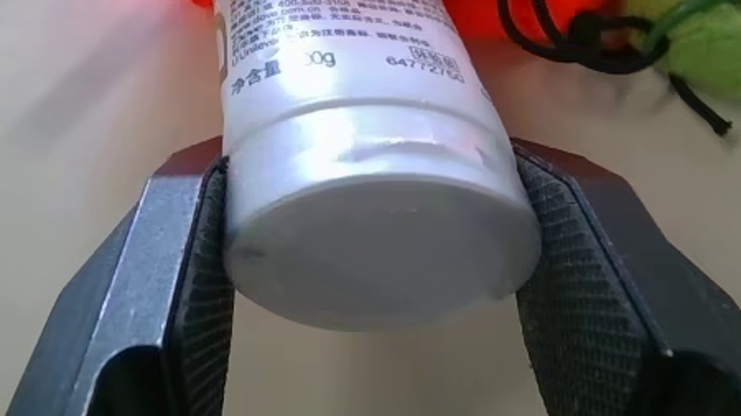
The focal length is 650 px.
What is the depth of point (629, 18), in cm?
14.7
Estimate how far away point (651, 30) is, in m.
0.144
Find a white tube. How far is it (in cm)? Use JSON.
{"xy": [379, 208], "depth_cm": 7.4}
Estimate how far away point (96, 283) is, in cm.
6.5
